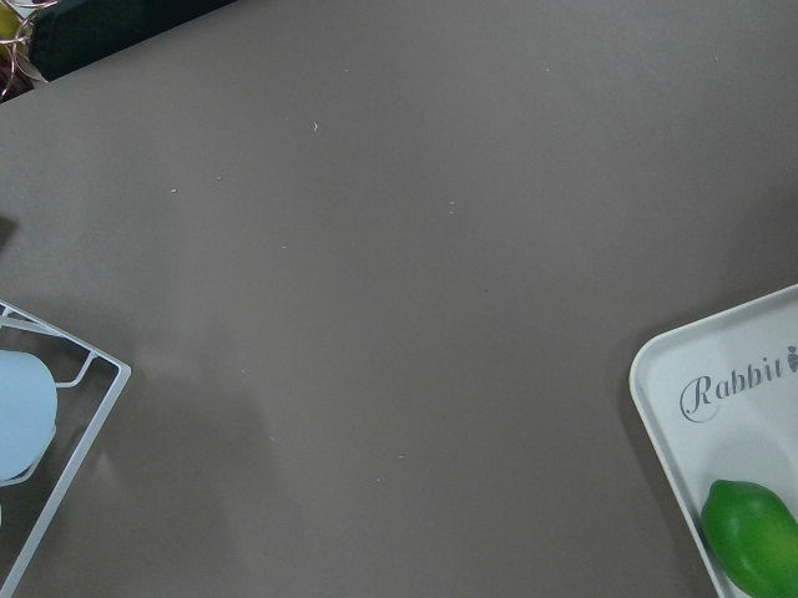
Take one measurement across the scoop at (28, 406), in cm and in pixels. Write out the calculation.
Actual size ≈ 6.5 cm
Endpoints: (28, 354), (28, 467)
Size in the image = 467 − 354 = 113 px
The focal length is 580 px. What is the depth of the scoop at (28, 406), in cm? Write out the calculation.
Distance = focal length × actual size ÷ size in the image = 580 × 6.5 ÷ 113 = 33.4 cm
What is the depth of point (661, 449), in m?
0.378
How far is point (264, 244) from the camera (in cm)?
43.3
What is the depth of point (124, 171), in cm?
45.4
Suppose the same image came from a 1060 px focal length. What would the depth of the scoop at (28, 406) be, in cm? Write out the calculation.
Distance = focal length × actual size ÷ size in the image = 1060 × 6.5 ÷ 113 = 61.0 cm
